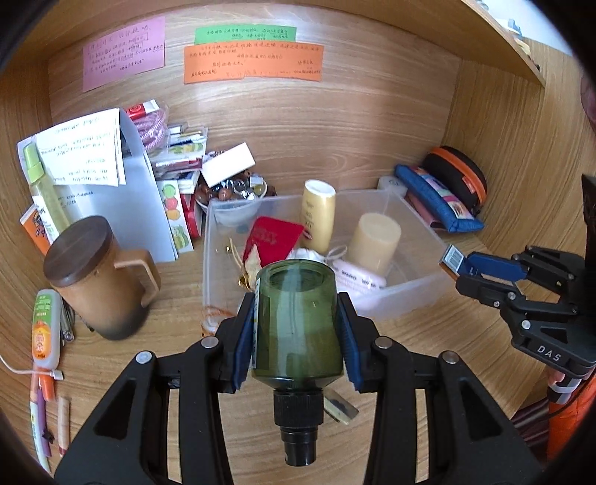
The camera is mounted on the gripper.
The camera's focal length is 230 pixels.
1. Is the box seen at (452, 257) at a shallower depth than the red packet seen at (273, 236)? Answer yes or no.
yes
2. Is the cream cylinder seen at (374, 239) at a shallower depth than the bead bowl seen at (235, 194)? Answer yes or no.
yes
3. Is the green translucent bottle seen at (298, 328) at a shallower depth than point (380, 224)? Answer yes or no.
yes
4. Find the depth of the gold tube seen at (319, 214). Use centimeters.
around 24.3 cm
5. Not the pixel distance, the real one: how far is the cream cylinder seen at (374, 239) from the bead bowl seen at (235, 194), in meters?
around 0.192 m
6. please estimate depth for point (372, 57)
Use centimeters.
around 28.2 cm
